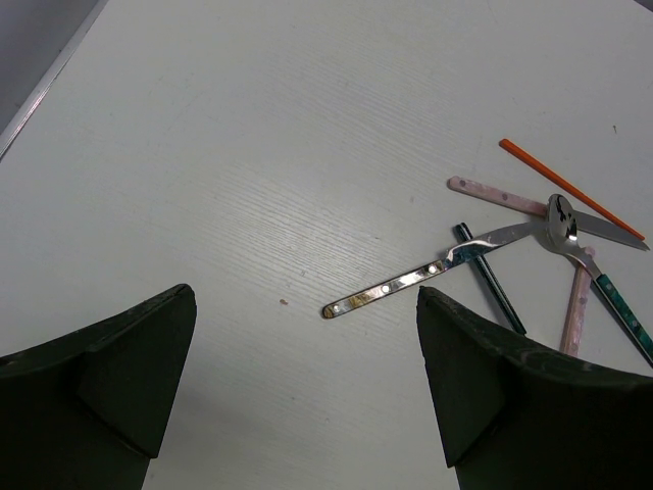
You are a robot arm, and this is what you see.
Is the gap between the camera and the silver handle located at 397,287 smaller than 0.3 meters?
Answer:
No.
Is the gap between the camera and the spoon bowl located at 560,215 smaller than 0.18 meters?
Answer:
No.
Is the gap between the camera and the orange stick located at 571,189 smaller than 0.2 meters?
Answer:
No.
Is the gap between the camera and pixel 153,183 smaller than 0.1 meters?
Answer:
No.
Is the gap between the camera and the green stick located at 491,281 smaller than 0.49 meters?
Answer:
Yes.
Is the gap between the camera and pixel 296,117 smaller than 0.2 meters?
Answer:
No.
